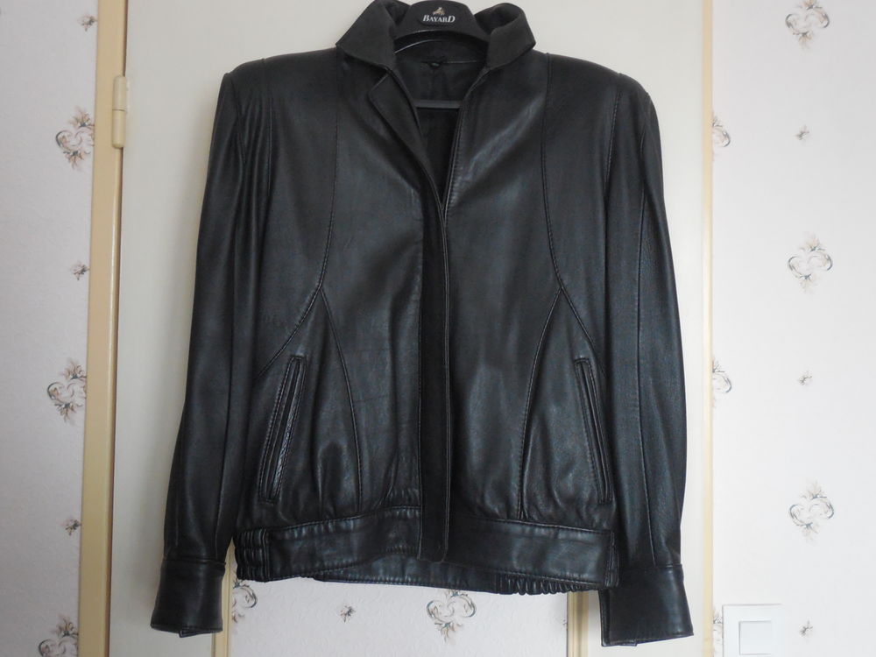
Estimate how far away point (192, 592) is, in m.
1.01
